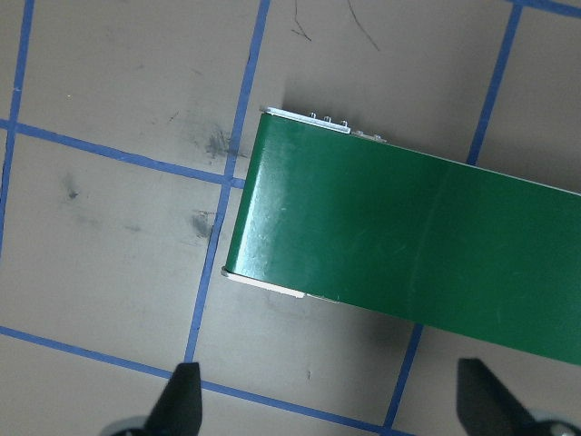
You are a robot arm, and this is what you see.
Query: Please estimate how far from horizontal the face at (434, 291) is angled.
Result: 1°.
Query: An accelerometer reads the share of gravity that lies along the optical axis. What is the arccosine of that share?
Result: 10°.
